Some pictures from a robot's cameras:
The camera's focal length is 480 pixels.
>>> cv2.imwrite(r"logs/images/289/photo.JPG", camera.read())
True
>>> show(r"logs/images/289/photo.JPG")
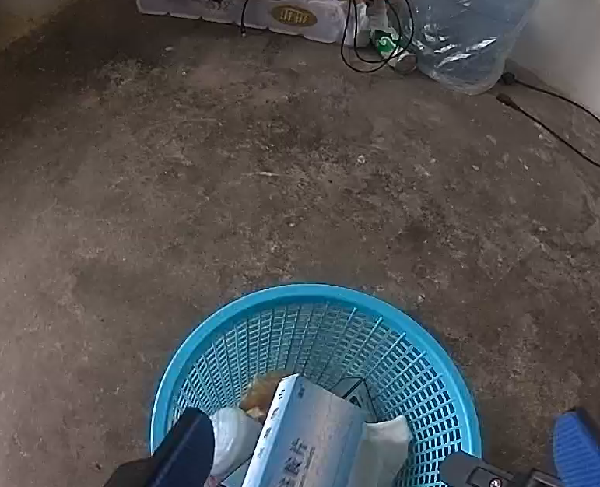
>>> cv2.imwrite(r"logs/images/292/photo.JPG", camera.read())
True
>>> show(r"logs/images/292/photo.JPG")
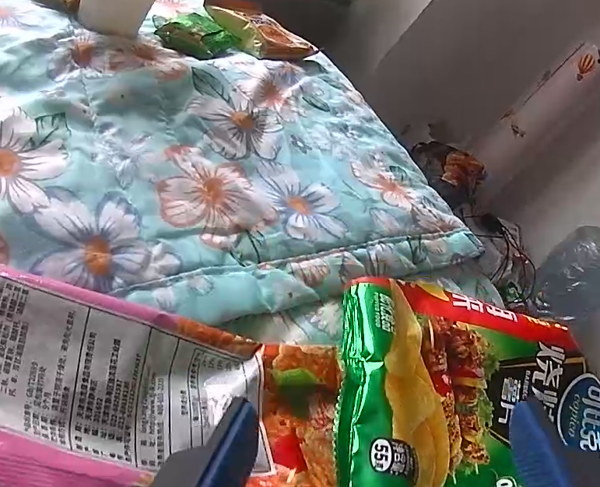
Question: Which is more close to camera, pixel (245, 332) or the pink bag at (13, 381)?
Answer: the pink bag at (13, 381)

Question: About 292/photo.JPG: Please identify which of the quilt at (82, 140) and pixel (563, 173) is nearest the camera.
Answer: the quilt at (82, 140)

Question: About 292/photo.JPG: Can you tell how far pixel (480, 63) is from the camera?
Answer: around 158.7cm

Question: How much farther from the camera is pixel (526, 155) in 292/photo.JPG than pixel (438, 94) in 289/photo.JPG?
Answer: 53.0cm

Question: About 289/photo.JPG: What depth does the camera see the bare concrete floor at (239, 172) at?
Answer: around 73.0cm

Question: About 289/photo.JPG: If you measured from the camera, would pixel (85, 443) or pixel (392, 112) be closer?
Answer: pixel (85, 443)

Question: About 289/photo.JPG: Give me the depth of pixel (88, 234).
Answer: around 63.0cm

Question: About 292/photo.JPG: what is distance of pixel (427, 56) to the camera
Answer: around 142.2cm

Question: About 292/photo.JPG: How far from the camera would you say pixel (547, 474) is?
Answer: around 8.2cm

